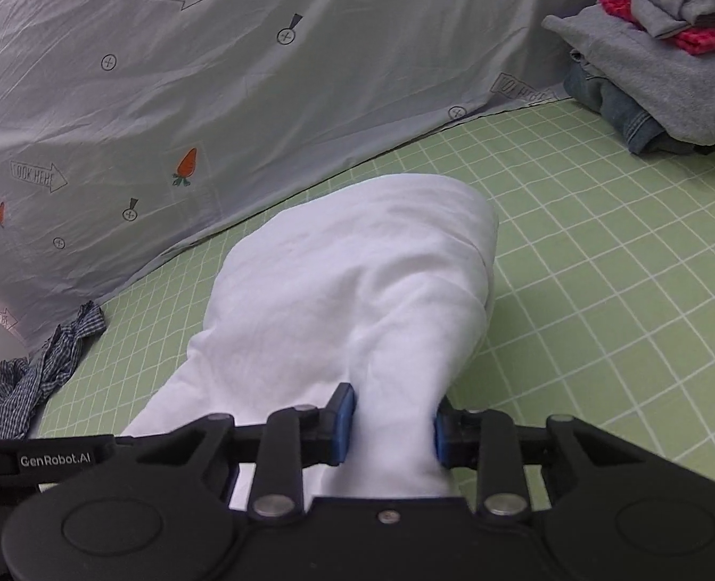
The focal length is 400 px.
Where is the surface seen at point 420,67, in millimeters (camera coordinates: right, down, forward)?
(91, -345, 540)

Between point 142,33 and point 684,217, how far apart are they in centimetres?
73.7

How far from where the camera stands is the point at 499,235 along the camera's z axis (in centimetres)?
37.2

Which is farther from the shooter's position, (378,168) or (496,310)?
(378,168)

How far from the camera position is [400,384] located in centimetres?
12.3

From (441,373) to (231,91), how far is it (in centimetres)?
57.5

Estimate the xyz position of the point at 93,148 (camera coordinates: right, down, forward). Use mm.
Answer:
(-444, -233, 524)

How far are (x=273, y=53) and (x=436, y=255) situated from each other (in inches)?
20.37

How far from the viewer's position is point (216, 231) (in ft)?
2.138

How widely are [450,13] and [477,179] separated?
0.279 meters

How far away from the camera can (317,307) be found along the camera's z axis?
163 mm

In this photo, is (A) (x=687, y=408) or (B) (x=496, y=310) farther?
(B) (x=496, y=310)

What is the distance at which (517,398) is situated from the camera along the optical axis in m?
0.254

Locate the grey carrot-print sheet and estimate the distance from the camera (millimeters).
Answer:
[278, 56], 512 millimeters

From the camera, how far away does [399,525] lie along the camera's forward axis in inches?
2.05

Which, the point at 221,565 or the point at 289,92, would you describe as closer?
the point at 221,565

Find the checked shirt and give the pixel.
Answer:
(38, 375)

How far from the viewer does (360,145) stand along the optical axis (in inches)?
23.98

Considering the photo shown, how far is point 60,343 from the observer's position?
581 millimetres
